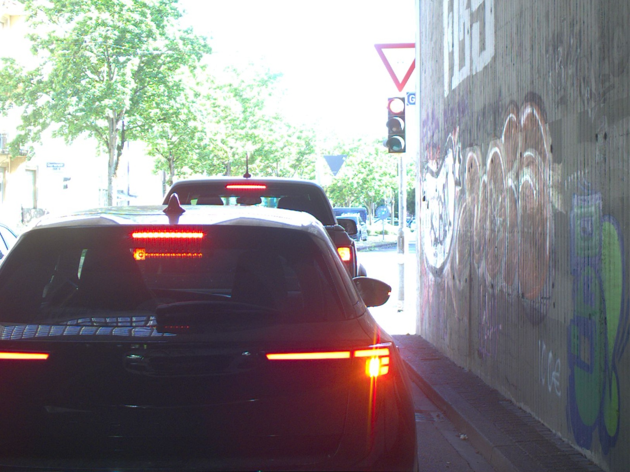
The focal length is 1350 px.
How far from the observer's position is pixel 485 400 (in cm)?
1047

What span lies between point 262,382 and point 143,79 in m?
50.8

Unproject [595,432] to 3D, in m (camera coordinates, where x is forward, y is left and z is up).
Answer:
(7.67, -1.59, -1.11)

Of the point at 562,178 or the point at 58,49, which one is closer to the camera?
the point at 562,178

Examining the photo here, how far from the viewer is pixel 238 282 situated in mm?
4697

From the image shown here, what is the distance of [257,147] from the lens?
78.0m

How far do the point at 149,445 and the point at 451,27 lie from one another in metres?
10.1

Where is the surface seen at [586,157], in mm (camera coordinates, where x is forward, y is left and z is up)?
(8016, -1606, 460)

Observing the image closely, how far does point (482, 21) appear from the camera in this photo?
11.7 m

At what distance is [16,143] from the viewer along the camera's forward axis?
63.7 metres

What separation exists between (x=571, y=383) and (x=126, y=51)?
49641mm

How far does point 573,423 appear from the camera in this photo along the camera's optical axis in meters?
8.38

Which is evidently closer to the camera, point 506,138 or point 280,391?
point 280,391

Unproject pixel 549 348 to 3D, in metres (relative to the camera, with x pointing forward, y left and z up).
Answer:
(9.10, -1.57, -0.75)

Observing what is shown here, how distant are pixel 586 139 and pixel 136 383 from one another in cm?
444

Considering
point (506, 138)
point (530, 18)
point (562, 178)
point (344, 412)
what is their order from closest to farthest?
1. point (344, 412)
2. point (562, 178)
3. point (530, 18)
4. point (506, 138)

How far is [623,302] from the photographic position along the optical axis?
7190 mm

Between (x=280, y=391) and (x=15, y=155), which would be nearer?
(x=280, y=391)

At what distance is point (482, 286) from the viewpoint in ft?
39.0

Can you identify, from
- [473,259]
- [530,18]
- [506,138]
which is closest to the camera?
[530,18]

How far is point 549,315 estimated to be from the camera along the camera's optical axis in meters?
9.08

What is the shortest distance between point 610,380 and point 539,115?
2559 millimetres

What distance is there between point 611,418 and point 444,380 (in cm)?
442
